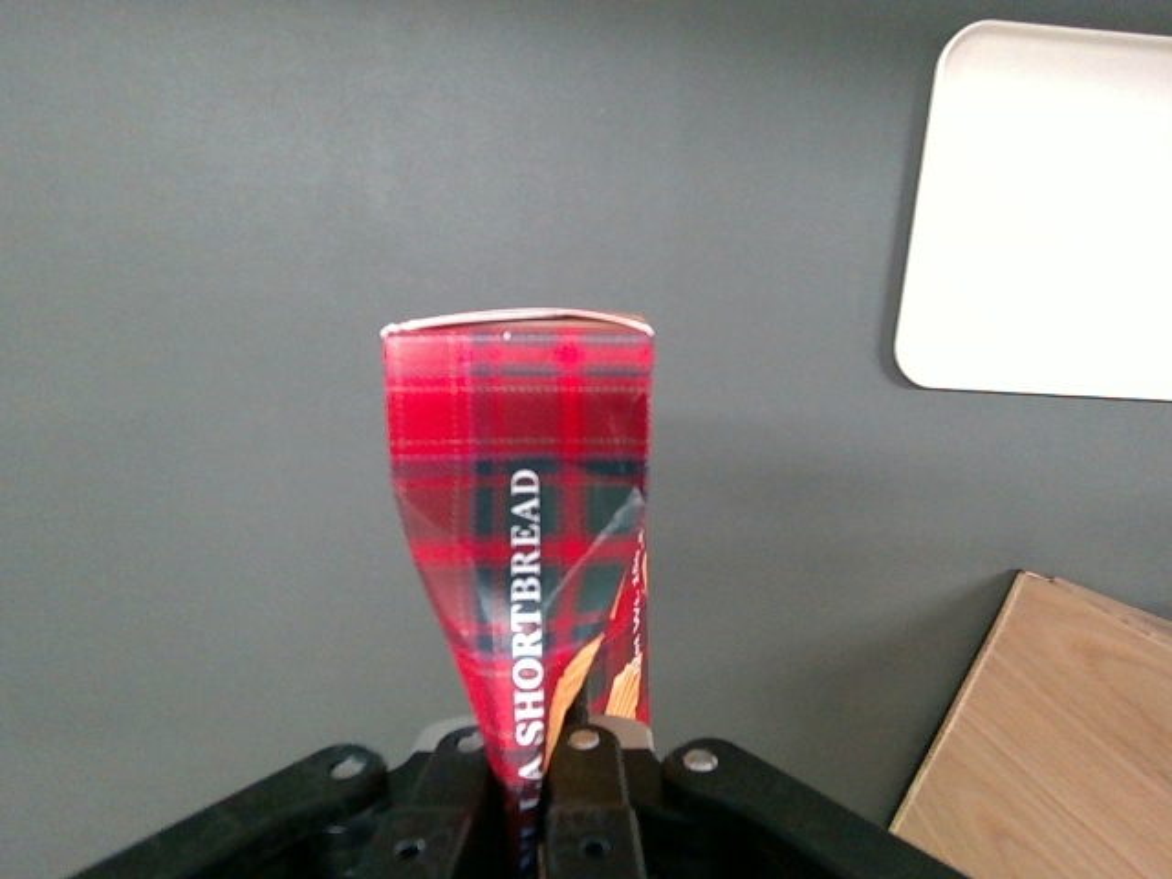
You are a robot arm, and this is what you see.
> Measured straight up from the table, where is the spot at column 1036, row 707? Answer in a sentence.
Relative to the table, the height of the spot at column 1036, row 707 is 83mm.
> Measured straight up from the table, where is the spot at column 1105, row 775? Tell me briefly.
The spot at column 1105, row 775 is 153mm above the table.
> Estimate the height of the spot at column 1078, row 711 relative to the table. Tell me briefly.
The spot at column 1078, row 711 is 115mm above the table.
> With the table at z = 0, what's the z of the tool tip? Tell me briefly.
The tool tip's height over the table is 397mm.
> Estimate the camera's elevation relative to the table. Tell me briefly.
The lens's height over the table is 544mm.
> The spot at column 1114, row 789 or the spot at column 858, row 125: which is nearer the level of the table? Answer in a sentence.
Of the spot at column 1114, row 789 and the spot at column 858, row 125, the spot at column 858, row 125 is lower.
